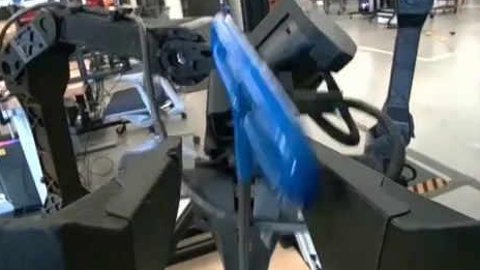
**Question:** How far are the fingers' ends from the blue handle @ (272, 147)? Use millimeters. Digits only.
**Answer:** 26

